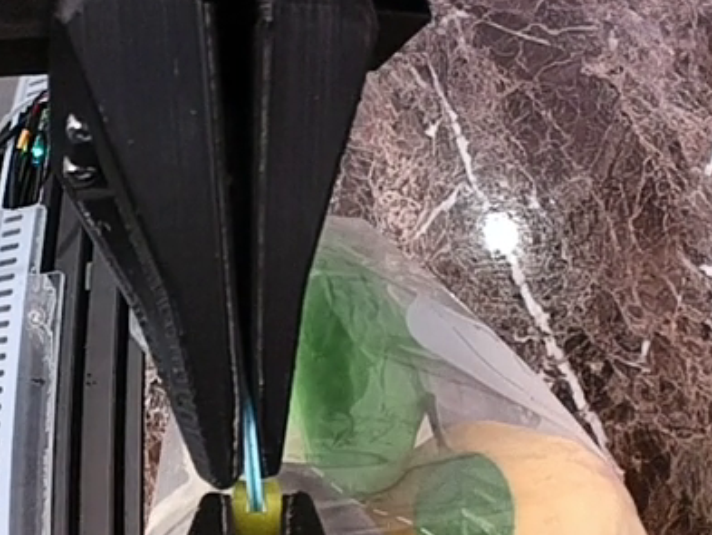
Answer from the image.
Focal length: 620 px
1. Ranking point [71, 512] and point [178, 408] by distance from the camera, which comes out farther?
point [71, 512]
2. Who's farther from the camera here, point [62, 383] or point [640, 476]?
point [62, 383]
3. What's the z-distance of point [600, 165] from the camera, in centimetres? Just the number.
31.6
